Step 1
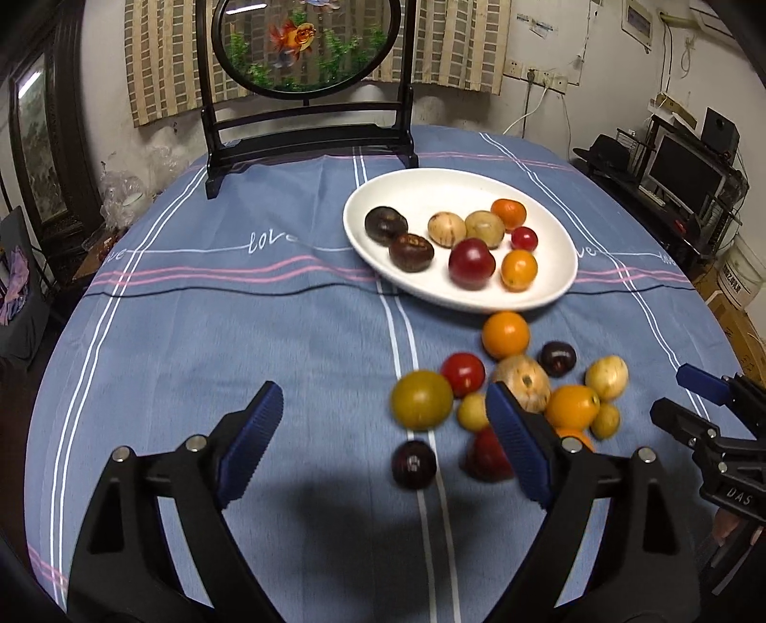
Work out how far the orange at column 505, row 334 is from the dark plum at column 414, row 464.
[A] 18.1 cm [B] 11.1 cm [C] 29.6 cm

[B]

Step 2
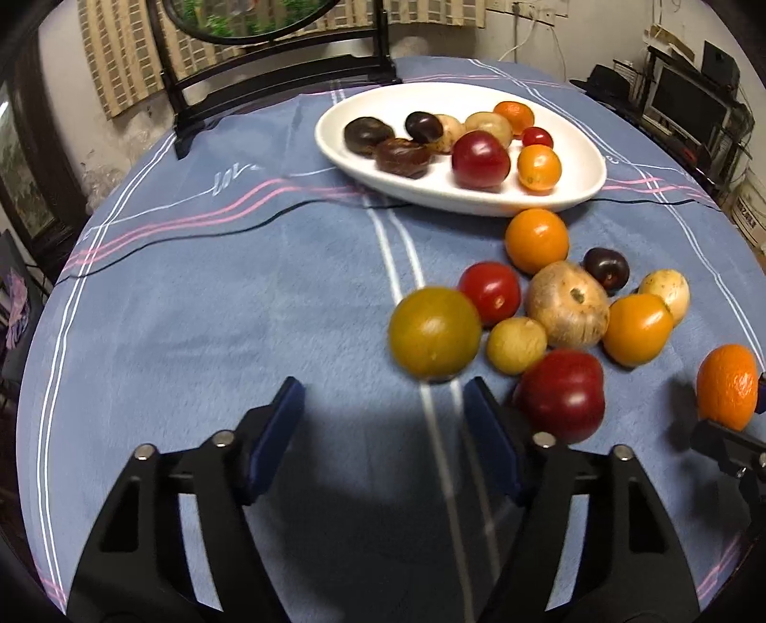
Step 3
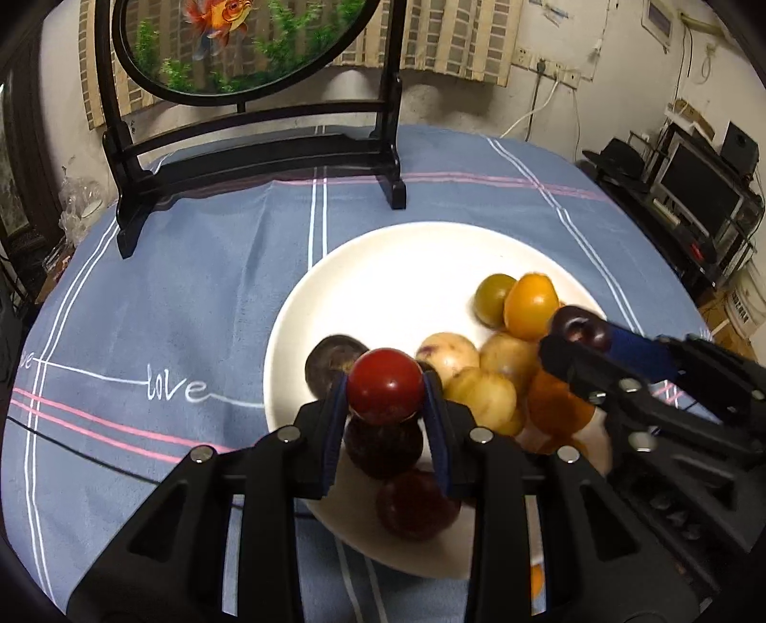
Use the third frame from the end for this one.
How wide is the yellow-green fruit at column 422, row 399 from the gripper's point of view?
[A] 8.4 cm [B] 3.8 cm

[B]

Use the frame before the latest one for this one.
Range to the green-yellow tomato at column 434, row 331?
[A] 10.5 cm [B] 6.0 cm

[A]

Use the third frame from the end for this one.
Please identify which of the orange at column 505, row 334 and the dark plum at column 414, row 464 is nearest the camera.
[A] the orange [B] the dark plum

[B]

